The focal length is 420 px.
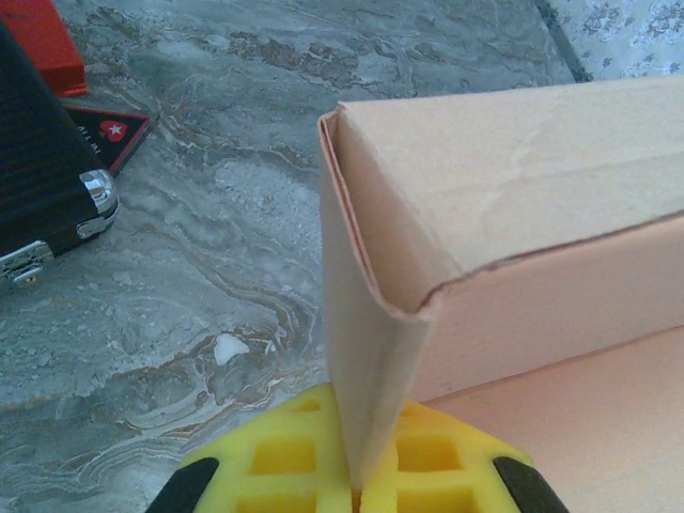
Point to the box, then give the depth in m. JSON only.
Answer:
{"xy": [369, 353], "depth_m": 0.054}

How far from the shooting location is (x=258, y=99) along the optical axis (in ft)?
1.07

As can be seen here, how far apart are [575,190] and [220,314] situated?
0.24 meters

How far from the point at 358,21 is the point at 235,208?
24.4cm

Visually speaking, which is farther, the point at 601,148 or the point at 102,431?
the point at 102,431

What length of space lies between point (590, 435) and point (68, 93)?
0.32 m

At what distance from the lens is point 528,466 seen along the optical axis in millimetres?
60

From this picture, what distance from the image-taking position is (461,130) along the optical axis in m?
0.07

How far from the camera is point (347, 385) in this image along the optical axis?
0.219 ft

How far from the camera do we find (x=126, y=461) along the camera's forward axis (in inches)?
8.86

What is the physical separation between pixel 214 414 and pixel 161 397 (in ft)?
0.11

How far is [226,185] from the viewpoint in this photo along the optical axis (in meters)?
0.30

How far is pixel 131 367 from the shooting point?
0.781 ft

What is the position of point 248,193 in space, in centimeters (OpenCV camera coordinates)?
(-7.1, -4.6, 30.2)

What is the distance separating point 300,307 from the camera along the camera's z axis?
29.8 centimetres

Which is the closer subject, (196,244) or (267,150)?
(196,244)

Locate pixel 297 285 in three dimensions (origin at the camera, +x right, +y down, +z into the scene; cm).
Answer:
(-3.5, 2.1, 30.1)
